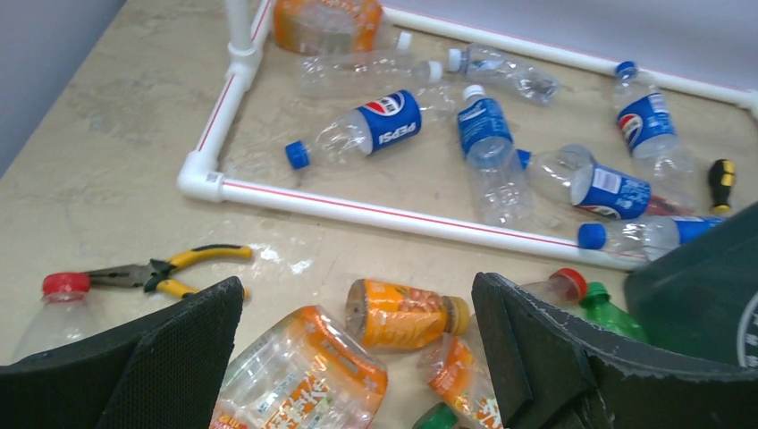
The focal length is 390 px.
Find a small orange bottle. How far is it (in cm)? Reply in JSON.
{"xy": [407, 313], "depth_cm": 35.1}
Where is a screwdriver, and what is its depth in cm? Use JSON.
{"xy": [719, 179], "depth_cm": 57.6}
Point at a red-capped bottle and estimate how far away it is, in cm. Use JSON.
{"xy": [63, 287], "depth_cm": 33.1}
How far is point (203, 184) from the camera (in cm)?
41.1
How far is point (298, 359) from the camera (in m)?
0.319
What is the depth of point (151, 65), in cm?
51.1
